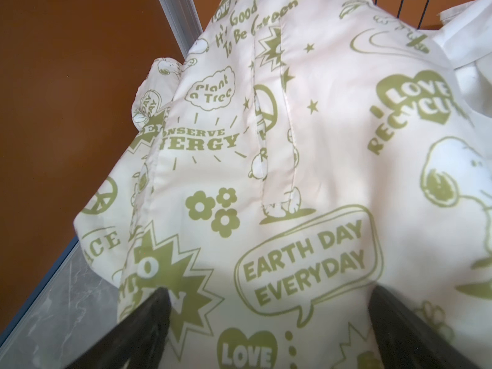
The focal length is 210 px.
1. State the gripper-frame displacement from the fingertips to the cream printed cloth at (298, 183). Use a full sentence.
My fingers reach the cream printed cloth once I move 1.5 cm to the right, 3.7 cm up and 3.7 cm forward.
